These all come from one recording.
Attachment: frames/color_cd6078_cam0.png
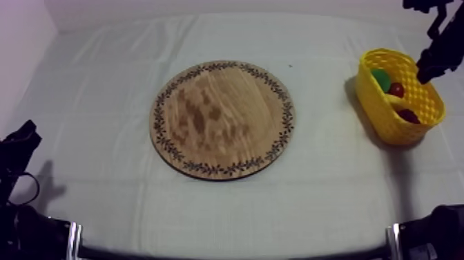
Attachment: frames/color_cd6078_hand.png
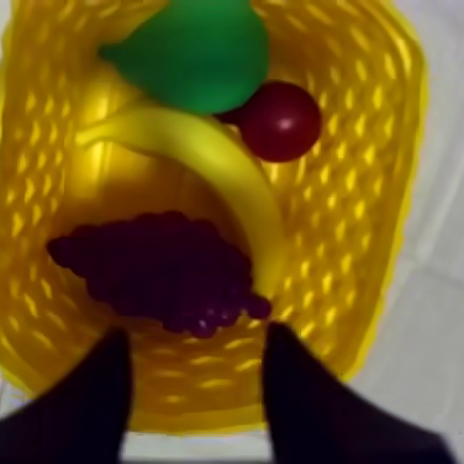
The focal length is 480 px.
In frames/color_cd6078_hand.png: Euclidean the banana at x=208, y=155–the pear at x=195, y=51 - 5.6cm
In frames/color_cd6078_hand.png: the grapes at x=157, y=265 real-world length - 12.0cm
